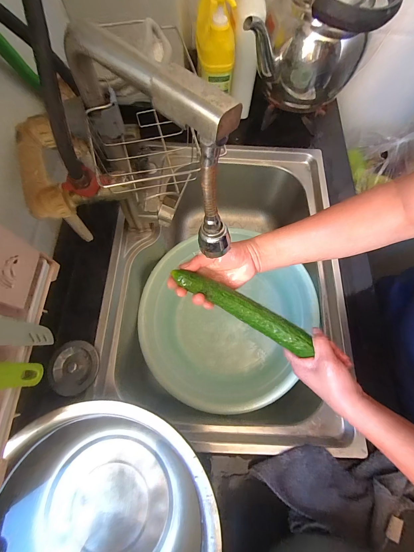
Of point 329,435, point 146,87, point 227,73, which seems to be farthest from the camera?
point 227,73

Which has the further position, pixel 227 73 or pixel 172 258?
pixel 172 258

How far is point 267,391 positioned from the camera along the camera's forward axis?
0.46 m

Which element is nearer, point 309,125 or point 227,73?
point 227,73

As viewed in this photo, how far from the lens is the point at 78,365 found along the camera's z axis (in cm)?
40.1

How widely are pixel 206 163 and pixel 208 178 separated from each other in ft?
0.05

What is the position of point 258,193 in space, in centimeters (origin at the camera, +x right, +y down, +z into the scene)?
(14.1, -22.5, 66.7)

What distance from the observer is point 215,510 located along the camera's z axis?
269 millimetres

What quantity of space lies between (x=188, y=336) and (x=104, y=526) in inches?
13.31

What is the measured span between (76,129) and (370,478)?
24.36 inches

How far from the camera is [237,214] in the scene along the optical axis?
0.72 metres

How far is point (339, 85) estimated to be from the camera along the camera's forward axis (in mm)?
503

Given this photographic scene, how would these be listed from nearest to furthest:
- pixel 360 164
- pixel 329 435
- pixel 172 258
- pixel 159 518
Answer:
1. pixel 159 518
2. pixel 329 435
3. pixel 172 258
4. pixel 360 164

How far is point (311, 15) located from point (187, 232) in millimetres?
510

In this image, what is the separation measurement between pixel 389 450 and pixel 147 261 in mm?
504

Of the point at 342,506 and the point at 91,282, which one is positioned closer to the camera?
the point at 342,506

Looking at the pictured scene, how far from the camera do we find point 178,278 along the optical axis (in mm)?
343

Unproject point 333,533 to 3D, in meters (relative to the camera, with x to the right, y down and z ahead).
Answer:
(0.168, 0.340, 0.322)

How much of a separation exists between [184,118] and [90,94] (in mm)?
157

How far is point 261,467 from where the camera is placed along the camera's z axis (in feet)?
1.17

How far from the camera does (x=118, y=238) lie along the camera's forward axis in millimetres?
471

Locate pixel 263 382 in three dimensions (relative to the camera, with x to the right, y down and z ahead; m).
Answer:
(0.116, 0.220, 0.503)

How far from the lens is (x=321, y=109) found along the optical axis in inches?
21.64
